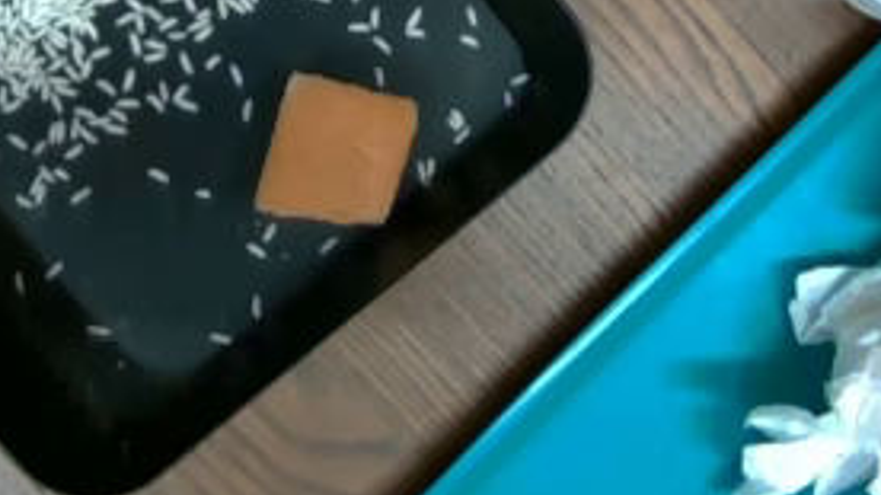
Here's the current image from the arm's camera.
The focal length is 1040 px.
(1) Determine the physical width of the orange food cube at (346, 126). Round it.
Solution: 4 centimetres.
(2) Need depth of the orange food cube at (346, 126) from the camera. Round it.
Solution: 29 centimetres.
